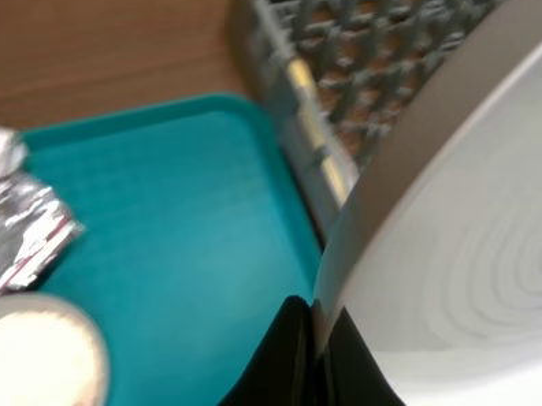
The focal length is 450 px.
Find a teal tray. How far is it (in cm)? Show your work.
Location: (195, 253)
Opposite edges: (44, 282), (311, 230)
Size in the image = sqrt((311 - 44)^2 + (282 - 230)^2) = 272 px
True size ≈ 22.5 cm
Distance = focal length * true size / size in the image = 450 * 22.5 / 272 = 37.2 cm
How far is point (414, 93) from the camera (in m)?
0.501
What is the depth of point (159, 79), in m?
0.455
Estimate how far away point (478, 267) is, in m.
0.114
